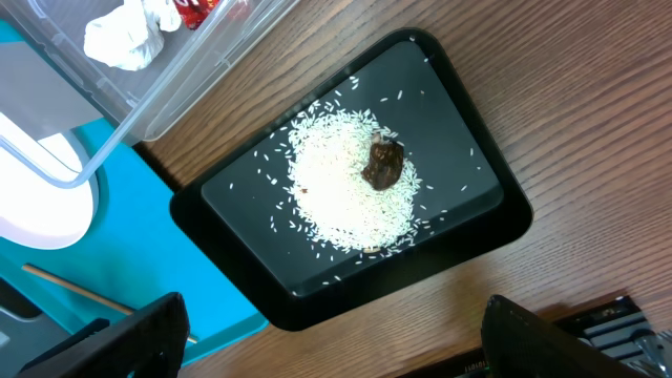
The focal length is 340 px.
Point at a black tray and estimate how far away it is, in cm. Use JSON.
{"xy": [265, 258], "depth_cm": 37.2}
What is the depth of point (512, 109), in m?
0.27
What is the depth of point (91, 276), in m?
0.43
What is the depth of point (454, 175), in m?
0.30
